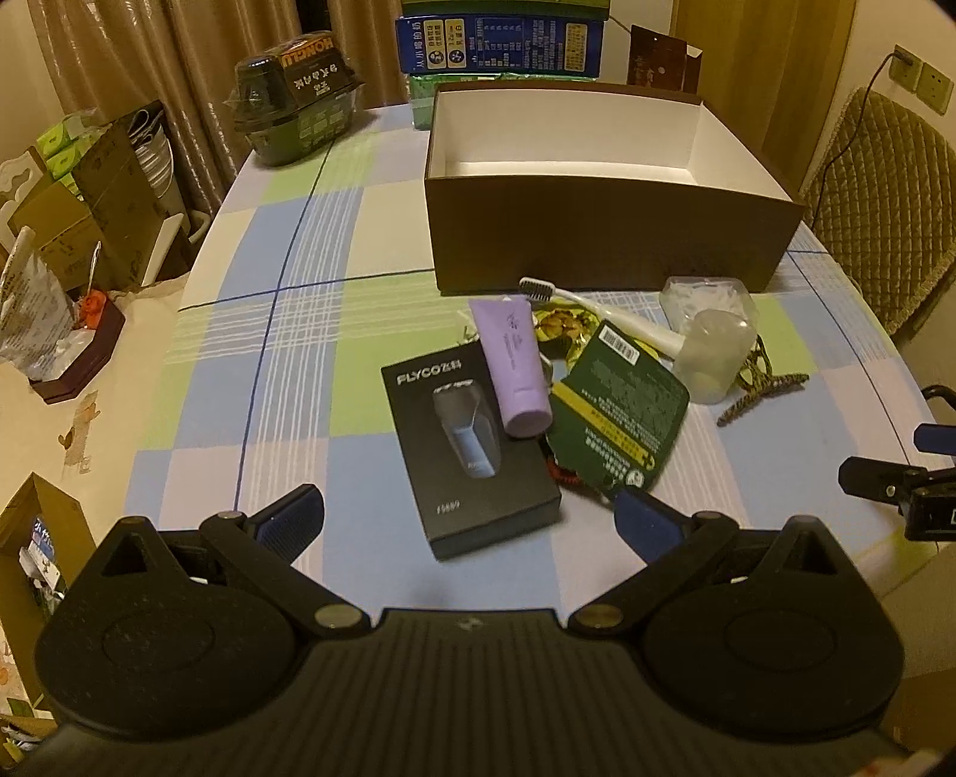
Q: What's the minimum gripper opening that fits around the purple tube at pixel (x=502, y=322)?
A: 3.2 centimeters
Q: Which has the lower depth value, the dark package at pixel (x=293, y=98) or the white toothbrush at pixel (x=665, y=341)?
A: the white toothbrush
Q: How much distance lies between the purple tube at pixel (x=502, y=322) and the large brown box at pixel (x=566, y=184), point to point?
A: 11.9 centimeters
